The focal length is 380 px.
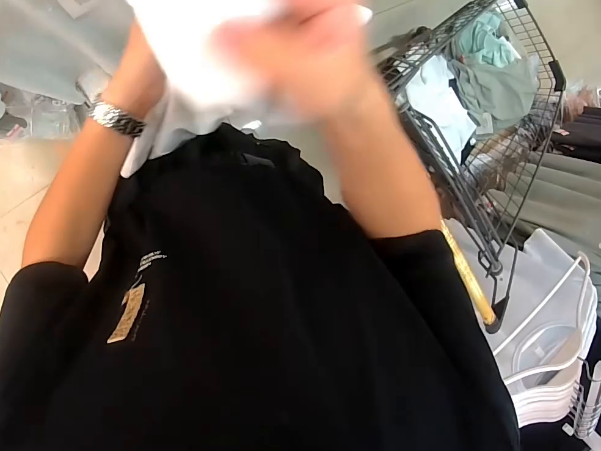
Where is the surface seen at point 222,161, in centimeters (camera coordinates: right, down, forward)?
(-8.6, -7.1, 40.6)

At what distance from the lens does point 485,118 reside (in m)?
1.030

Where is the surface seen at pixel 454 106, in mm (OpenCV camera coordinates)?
(446, -315, 960)

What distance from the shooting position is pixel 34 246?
0.316 m

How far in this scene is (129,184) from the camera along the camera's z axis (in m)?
0.470

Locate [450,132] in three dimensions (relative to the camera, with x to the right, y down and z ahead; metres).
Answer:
(0.418, -0.238, 0.949)

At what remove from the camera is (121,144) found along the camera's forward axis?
1.120 feet

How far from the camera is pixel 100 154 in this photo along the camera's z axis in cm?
32.4

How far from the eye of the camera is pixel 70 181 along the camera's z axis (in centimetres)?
31.8

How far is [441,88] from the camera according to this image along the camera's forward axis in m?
0.928

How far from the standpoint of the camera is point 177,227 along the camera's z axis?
31.0 centimetres

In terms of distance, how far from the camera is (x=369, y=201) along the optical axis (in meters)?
0.311
